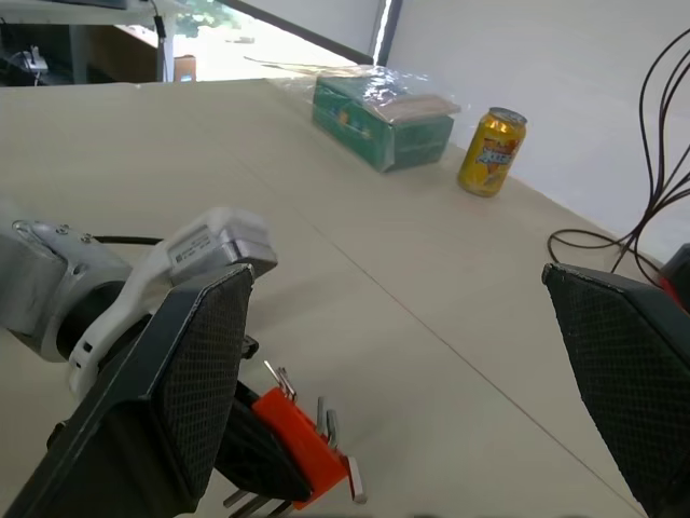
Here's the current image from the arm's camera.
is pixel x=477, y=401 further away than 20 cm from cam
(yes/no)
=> yes
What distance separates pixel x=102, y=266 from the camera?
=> about 22.0 cm
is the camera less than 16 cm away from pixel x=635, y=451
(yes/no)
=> yes
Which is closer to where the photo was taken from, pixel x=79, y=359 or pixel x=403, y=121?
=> pixel x=79, y=359
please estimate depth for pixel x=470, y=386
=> about 35.8 cm
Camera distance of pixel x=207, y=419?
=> about 7.4 cm
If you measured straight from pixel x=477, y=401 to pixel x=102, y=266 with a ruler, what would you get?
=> about 29.0 cm
